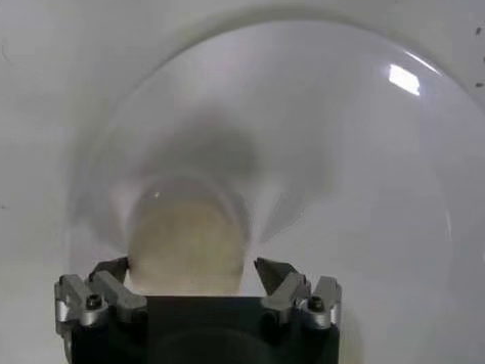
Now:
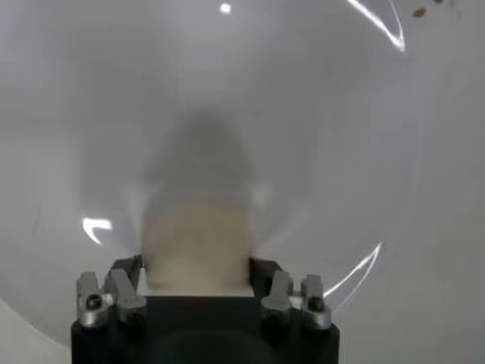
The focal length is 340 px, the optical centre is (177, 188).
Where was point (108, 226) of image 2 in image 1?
hidden
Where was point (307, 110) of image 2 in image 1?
[405, 229]
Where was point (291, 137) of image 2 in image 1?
[388, 253]
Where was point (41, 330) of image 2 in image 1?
out of view
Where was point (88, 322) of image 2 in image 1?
on the gripper
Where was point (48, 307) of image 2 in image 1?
out of view
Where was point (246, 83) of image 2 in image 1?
[348, 203]
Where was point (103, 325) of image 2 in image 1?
on the gripper
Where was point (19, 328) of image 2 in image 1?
out of view
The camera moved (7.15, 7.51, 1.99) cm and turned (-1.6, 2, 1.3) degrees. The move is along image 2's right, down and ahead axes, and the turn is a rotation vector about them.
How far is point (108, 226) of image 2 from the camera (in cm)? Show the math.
Same point in image 1: hidden, so can't triangulate
Depth by eye ≈ 24.2 cm
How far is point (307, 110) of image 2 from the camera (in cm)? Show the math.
Same point in image 1: (405, 229)
Lens distortion: small
Corrected for the turn = (405, 229) rotated by (1.6, -2, -1.3) degrees = (388, 214)
Parallax in y = 214 − 110 = 104 px
Pixels from centre = 214 − 188 = 26 px
Depth = (focal length × move down − pixels from centre × move ahead) / parallax = (340 × 7.51 − 26 × 1.99) / 104 = (2553.4 − 51.74) / 104 = 2501.66 / 104 = 24.1 cm
